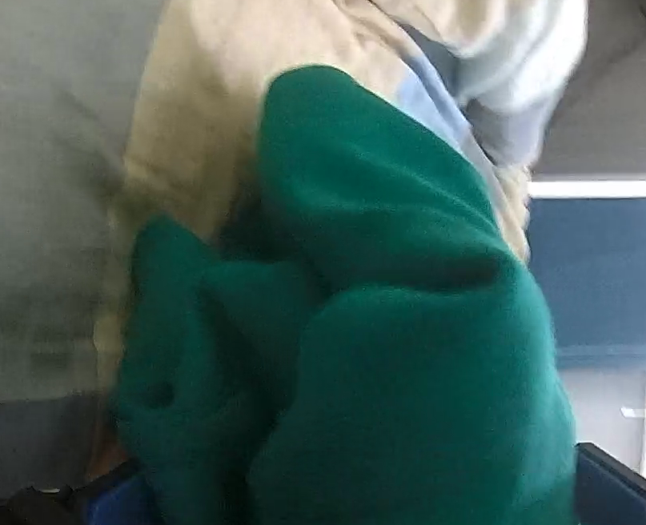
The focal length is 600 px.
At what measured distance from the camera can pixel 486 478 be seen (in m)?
0.097

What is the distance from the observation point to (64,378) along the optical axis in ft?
0.442

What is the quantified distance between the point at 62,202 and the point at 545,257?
1.317 meters

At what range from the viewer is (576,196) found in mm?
1320

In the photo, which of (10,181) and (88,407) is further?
(88,407)

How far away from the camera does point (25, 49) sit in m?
0.116

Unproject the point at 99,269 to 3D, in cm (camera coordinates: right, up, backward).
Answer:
(-5.7, -0.1, -14.5)

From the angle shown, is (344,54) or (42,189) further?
(344,54)

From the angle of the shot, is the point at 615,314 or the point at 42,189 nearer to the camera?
the point at 42,189

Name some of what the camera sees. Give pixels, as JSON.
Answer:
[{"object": "green sweatshirt", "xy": [401, 304]}]

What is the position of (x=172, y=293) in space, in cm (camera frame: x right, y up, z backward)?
(-3.6, -0.7, -14.1)

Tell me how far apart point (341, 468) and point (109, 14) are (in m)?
0.124

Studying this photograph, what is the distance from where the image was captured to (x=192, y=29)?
178mm

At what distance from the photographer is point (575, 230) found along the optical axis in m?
1.302

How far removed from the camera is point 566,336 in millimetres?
1294

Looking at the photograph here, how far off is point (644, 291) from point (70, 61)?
1.377 metres

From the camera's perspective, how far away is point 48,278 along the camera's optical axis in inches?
5.03
